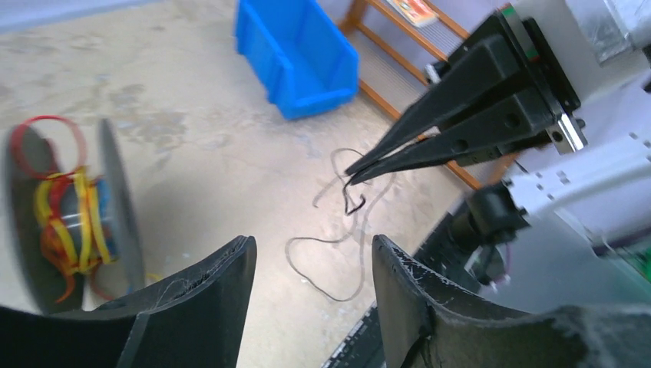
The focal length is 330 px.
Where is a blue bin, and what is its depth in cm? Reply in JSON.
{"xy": [299, 53], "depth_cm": 71.4}
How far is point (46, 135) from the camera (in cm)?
46.0
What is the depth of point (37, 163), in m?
0.288
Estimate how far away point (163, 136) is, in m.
0.517
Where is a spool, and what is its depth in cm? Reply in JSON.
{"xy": [44, 277], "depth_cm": 26.3}
